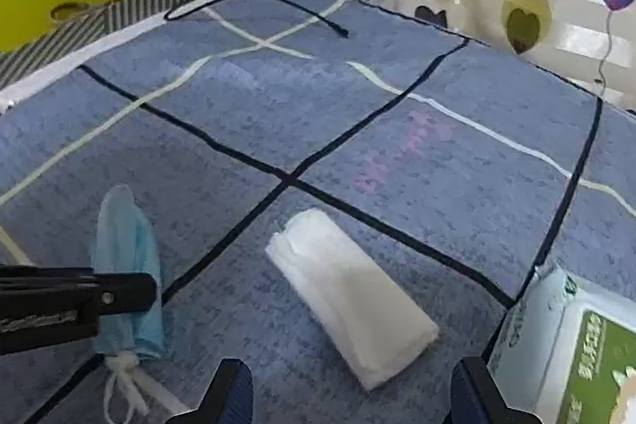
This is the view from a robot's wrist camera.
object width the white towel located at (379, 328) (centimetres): 4
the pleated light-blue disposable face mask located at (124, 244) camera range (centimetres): 23
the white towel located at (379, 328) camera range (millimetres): 240
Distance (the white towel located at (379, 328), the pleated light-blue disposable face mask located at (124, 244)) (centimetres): 13
